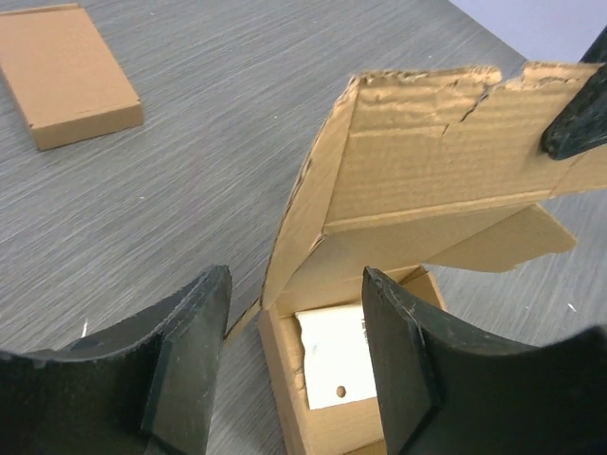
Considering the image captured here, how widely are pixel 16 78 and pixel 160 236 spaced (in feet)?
0.55

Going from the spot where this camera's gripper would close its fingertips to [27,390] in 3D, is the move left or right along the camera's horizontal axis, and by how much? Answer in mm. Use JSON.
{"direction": "left", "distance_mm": 29}

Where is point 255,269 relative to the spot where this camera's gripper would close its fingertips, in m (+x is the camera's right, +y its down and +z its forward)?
(-0.035, 0.013, 0.142)

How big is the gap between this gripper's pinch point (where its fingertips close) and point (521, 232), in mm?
116

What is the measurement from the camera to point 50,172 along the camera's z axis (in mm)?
285

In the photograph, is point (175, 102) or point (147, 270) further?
point (175, 102)

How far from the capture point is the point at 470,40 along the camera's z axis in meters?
0.55

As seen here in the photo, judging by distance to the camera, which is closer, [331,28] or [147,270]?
[147,270]

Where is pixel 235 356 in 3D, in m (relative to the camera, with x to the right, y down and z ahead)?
(-0.048, 0.088, 0.257)

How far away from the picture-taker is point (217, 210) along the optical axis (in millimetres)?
307

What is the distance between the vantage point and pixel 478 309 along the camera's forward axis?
32.7 centimetres

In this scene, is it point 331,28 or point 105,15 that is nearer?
point 105,15

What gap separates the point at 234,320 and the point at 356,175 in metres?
0.19

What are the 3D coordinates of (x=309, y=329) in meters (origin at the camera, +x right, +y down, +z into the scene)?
(0.004, 0.074, 0.275)

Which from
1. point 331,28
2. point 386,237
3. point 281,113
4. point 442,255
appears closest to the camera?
point 386,237

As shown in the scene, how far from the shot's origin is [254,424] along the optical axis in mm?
241

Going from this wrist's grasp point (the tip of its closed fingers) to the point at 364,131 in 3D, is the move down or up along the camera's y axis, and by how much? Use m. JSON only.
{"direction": "up", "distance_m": 0.045}

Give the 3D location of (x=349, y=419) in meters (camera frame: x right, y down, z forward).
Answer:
(0.031, 0.132, 0.257)

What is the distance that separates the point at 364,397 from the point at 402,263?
0.11m

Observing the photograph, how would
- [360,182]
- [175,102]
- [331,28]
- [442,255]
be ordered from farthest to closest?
[331,28] → [175,102] → [442,255] → [360,182]

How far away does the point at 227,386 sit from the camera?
24.7 cm

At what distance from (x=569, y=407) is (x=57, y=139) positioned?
345mm

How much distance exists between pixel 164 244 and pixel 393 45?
1.306ft

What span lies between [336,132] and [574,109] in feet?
0.27

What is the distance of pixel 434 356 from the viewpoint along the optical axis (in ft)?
0.23

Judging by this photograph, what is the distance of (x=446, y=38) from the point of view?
1.749ft

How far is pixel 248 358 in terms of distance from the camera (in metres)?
0.26
